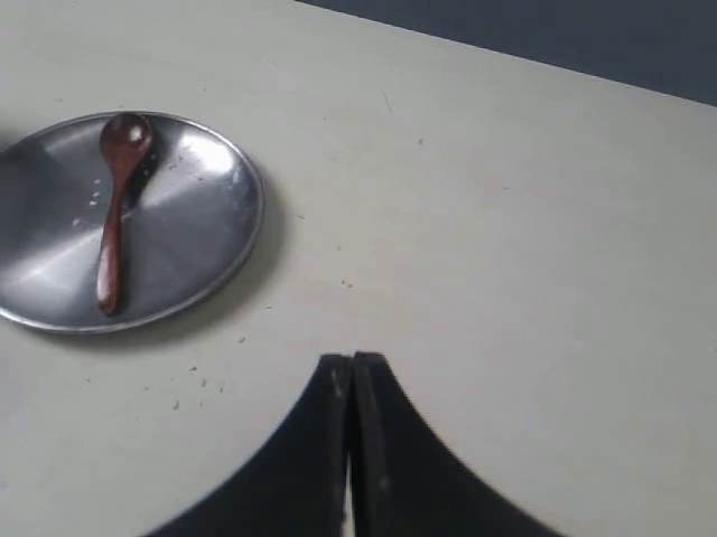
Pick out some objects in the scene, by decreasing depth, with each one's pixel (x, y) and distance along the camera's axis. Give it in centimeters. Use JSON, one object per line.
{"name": "brown wooden spoon", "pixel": [127, 138], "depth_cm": 42.7}
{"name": "round metal tray", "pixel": [193, 215], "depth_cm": 40.2}

